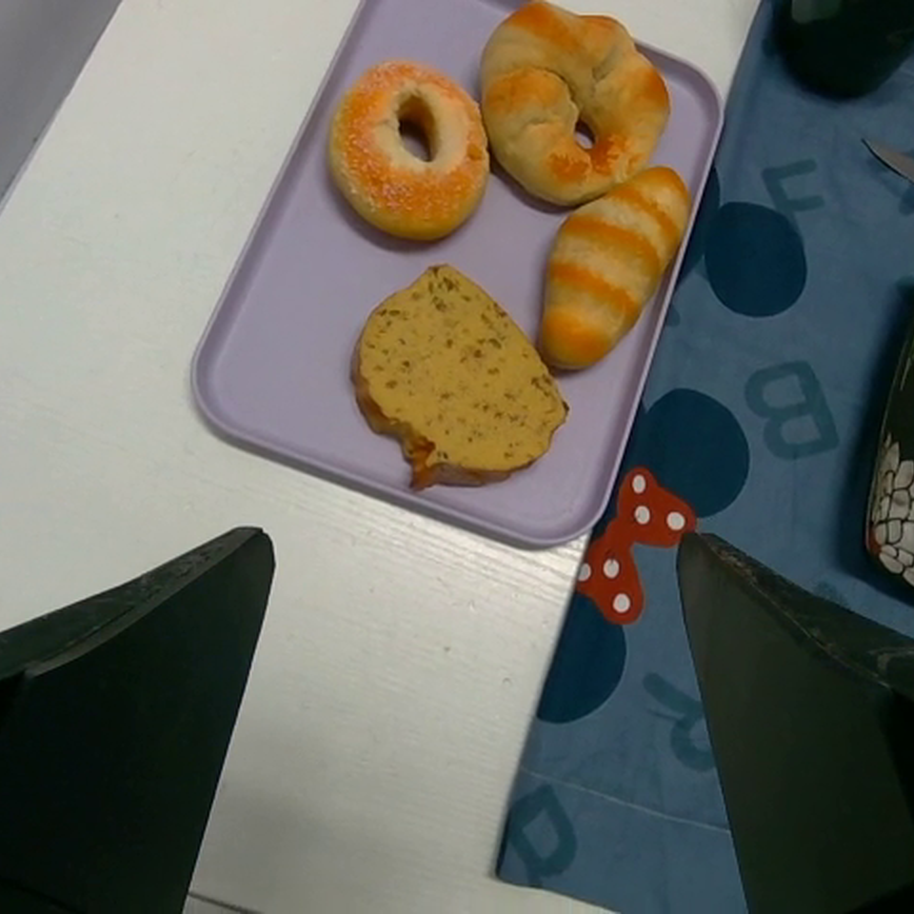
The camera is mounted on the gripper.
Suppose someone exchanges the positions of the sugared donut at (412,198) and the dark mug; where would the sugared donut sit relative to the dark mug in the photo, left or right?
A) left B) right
B

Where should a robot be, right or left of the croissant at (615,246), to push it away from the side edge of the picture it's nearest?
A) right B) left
A

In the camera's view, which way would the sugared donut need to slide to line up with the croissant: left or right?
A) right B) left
A

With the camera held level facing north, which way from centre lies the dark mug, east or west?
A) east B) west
A

